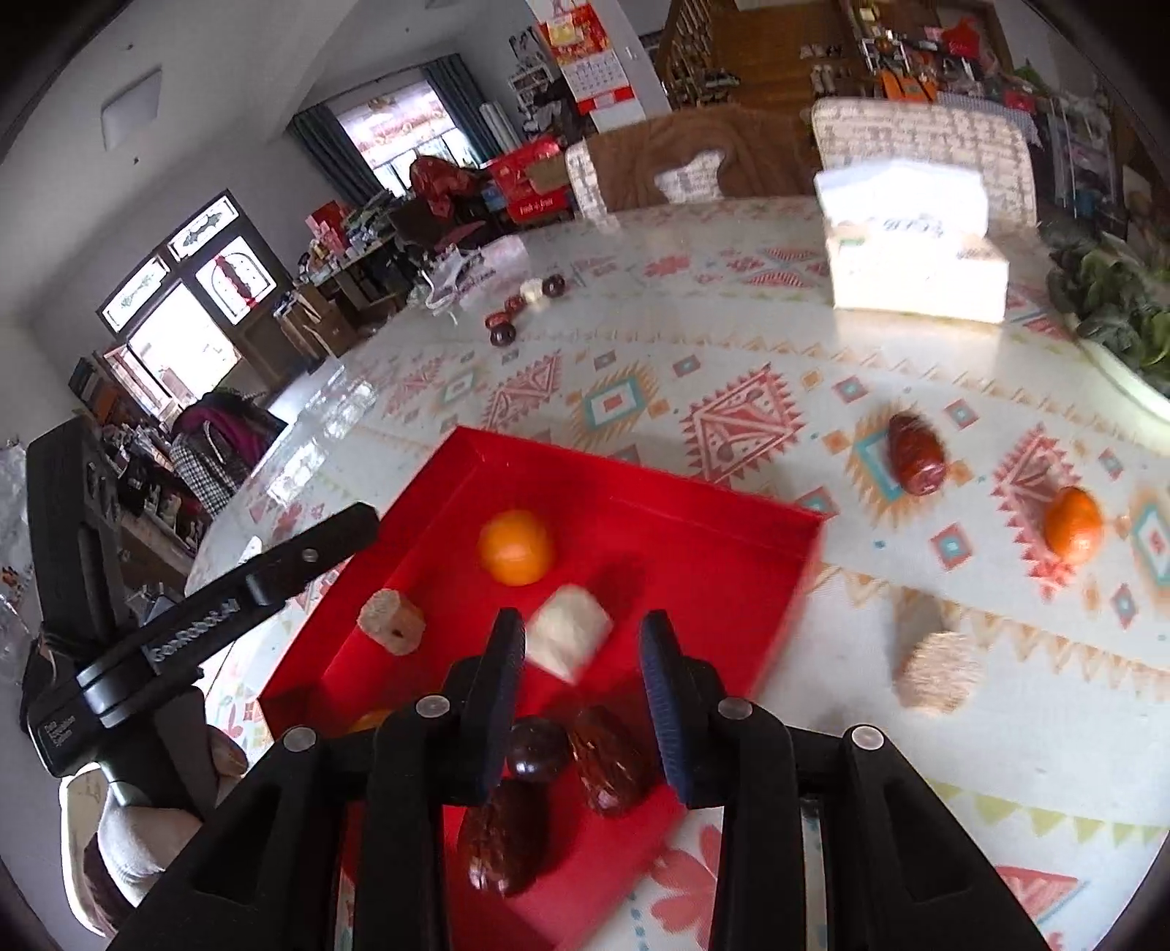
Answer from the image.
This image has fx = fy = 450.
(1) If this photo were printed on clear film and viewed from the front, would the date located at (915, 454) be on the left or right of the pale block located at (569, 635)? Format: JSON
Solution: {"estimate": "right"}
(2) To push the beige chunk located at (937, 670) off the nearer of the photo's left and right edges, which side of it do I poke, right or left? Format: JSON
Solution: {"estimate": "left"}
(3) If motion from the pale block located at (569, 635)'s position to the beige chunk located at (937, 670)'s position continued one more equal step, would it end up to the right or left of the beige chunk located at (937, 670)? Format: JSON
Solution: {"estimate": "right"}
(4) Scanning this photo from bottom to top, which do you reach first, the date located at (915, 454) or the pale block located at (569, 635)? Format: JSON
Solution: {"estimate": "the pale block"}
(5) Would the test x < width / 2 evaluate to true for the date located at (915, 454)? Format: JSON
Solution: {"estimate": "no"}
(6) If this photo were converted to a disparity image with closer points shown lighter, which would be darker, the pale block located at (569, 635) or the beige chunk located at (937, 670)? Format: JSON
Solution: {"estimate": "the pale block"}
